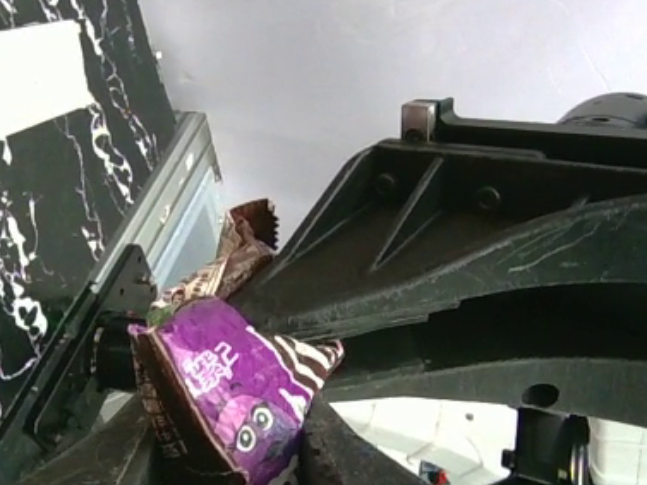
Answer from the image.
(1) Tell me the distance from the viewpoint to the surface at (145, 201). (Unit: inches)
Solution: 23.9 inches
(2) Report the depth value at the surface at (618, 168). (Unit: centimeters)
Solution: 17.1 centimeters
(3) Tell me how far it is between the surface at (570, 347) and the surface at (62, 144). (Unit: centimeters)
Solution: 40.2 centimeters
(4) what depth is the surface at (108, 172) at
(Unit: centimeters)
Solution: 54.2 centimeters
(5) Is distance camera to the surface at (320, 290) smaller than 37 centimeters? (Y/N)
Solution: Y
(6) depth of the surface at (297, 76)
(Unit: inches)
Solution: 25.9 inches
